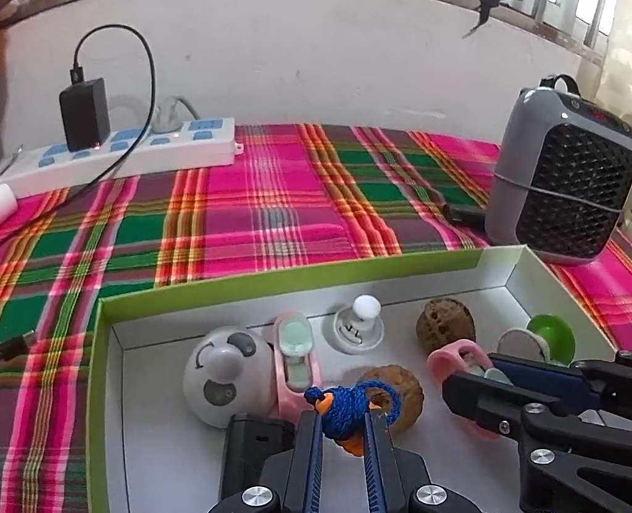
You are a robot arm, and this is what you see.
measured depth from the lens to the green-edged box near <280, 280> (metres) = 0.17
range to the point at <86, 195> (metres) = 0.30
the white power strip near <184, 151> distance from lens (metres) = 0.33
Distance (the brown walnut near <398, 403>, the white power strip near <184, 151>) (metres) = 0.29
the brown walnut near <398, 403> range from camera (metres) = 0.12
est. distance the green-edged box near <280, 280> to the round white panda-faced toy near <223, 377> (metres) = 0.05
